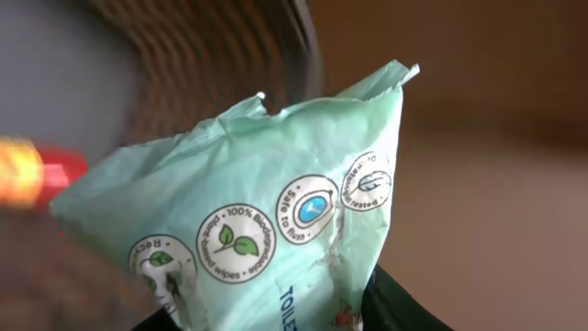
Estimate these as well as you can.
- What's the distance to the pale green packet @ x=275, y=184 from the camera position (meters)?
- Roughly 0.069 meters.
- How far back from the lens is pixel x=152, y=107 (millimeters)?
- Roughly 406 millimeters.
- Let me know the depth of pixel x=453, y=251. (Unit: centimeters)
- Roughly 58.2 centimeters.
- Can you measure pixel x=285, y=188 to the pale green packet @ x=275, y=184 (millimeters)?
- Roughly 3 millimeters.
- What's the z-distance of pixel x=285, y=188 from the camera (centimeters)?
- Roughly 6.9 centimeters.
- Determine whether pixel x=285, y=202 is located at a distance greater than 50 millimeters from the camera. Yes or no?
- Yes.
